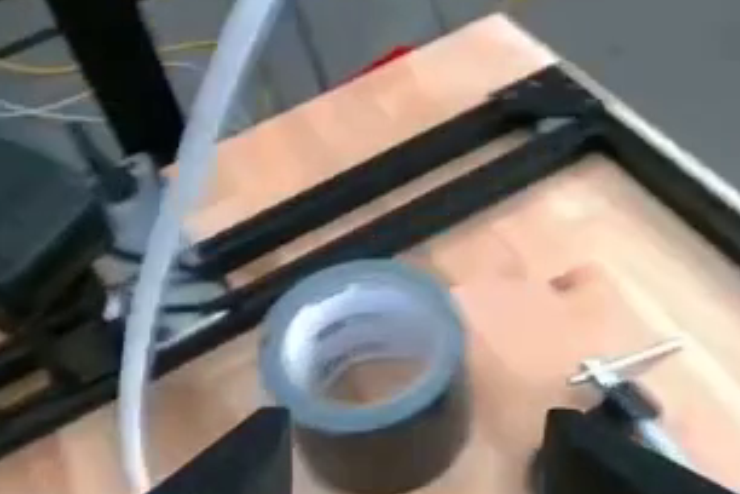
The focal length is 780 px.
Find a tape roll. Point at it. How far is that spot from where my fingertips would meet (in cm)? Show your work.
Where the fingertips would meet: at (424, 438), depth ~ 10.9 cm
Tape roll: at (363, 316), depth ~ 43.2 cm
Ahead = object depth - fingertip depth = 43.2 - 10.9 = 32.3 cm
Right of the fingertips ~ -0.2 cm
Down from the fingertips ~ -1.3 cm
Distance = sqrt(ahead**2 + right**2 + down**2) = sqrt(32.3**2 + (-0.2)**2 + (-1.3)**2) = 32.3 cm
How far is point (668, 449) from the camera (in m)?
0.395
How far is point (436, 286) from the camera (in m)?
0.404
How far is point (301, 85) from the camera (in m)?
1.977
